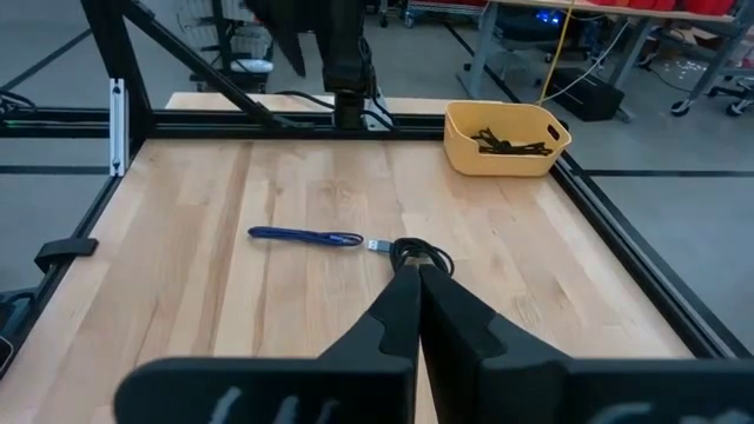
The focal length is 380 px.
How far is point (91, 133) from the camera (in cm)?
63.6
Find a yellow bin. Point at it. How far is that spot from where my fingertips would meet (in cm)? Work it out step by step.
Where the fingertips would meet: pixel (415, 278), depth ≈ 10.9 cm
Yellow bin: pixel (522, 124), depth ≈ 71.9 cm
Forward = object depth − fingertip depth = 71.9 − 10.9 = 61.0 cm
Right of the fingertips ≈ 26.3 cm
Down from the fingertips ≈ -18.7 cm
Total distance = √(forward² + right² + down²) = √(61.0² + 26.3² + (-18.7)²) = 69.0 cm
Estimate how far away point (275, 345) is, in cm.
39.4
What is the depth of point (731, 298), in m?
1.603
